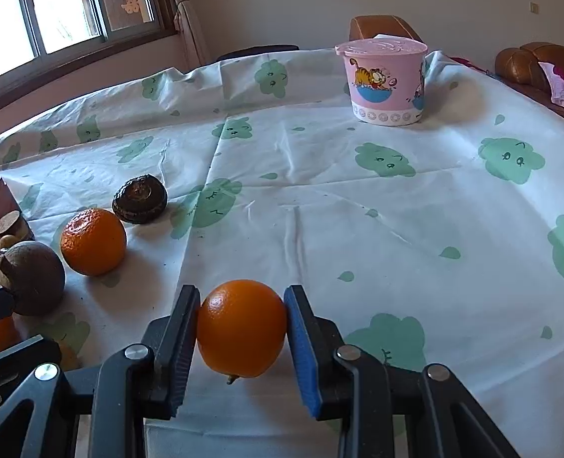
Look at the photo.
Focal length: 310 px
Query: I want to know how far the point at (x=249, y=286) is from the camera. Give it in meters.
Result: approx. 0.115 m
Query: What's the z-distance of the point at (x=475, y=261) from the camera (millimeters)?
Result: approx. 151 mm
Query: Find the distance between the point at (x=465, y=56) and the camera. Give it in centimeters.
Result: approx. 180.2 cm
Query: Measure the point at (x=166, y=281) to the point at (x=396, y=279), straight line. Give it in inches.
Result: approx. 5.0 in
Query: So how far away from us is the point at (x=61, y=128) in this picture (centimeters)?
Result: approx. 38.1 cm
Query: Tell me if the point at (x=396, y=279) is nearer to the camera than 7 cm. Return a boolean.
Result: false
